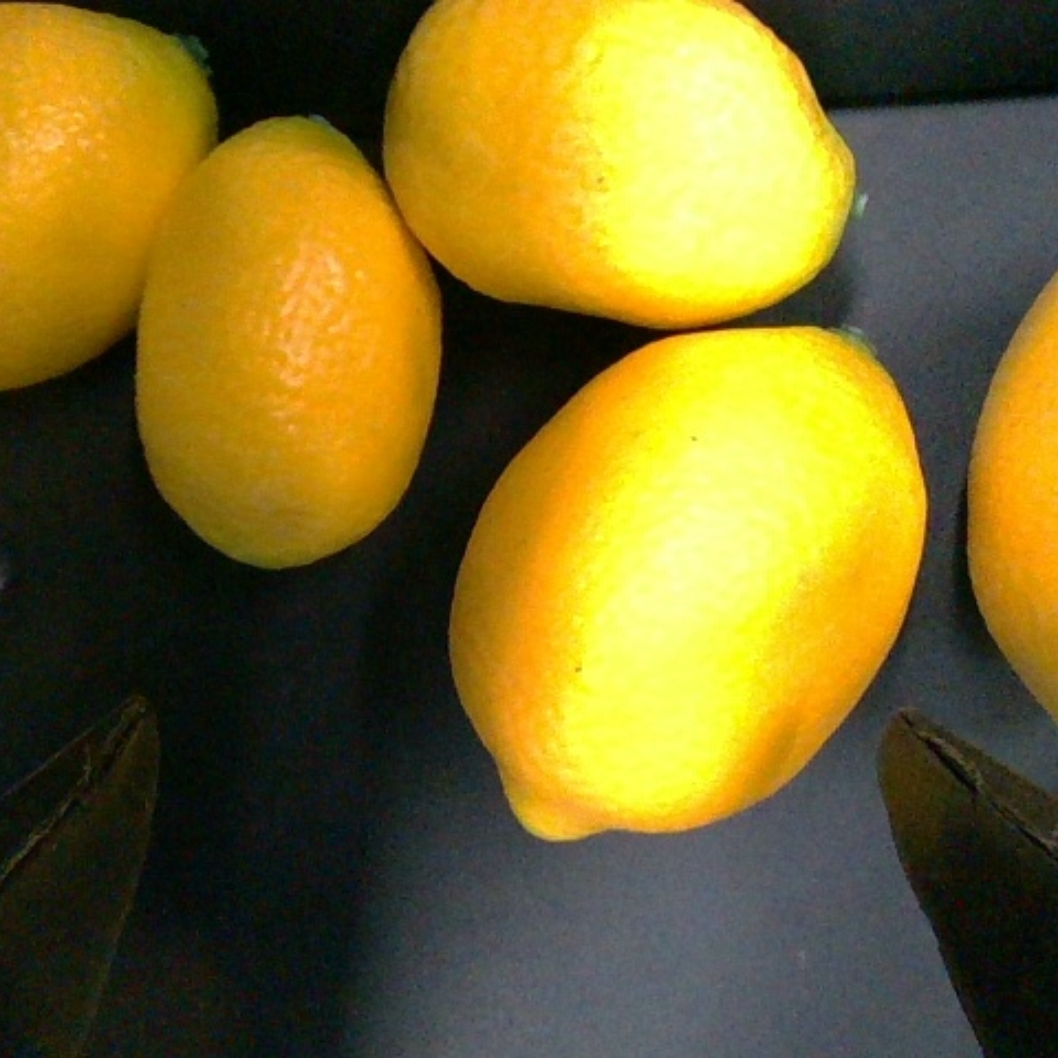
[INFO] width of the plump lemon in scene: 7.0 cm
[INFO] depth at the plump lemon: 11.6 cm
